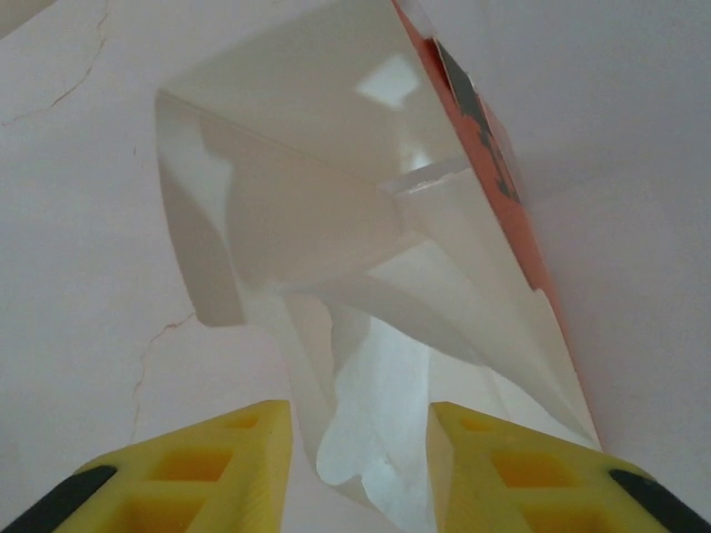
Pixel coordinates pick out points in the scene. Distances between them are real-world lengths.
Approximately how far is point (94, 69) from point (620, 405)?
12.91 inches

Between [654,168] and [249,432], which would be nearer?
[249,432]

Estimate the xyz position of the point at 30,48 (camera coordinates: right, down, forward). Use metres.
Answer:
(-0.214, -0.145, 0.287)

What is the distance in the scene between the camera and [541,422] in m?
0.169

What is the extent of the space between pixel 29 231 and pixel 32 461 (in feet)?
0.471

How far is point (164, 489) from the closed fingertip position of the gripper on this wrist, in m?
0.044

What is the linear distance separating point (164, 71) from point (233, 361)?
0.168 metres

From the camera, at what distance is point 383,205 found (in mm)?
186

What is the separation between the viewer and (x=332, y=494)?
199mm

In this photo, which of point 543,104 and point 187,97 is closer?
point 187,97

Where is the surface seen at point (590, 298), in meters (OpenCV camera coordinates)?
(0.091, 0.012, 0.167)

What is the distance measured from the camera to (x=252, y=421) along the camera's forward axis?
0.262 ft

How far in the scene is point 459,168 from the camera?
18.6 cm

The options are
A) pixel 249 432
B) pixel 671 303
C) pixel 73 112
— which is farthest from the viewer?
pixel 73 112

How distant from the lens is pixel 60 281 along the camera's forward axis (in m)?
0.266

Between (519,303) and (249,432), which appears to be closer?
(249,432)

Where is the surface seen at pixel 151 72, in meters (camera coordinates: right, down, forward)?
(-0.116, -0.112, 0.249)

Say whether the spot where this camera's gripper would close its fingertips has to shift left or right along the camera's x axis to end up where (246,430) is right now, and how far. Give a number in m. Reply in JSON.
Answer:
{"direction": "left", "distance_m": 0.020}

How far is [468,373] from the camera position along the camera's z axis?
17.8 cm

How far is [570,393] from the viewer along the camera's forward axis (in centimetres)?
16.6

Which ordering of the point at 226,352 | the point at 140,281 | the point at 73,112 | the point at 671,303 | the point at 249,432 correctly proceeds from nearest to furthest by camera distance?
the point at 249,432
the point at 671,303
the point at 226,352
the point at 140,281
the point at 73,112

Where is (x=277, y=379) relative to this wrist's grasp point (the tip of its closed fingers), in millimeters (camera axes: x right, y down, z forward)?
(-38, 21, 118)

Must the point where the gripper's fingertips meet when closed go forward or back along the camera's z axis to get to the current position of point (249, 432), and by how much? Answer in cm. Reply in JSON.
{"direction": "back", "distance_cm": 1.9}

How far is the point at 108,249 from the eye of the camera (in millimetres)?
254

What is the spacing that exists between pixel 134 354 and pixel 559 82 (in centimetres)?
24.9

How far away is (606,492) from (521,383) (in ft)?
0.391

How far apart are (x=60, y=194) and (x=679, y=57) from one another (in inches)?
12.80
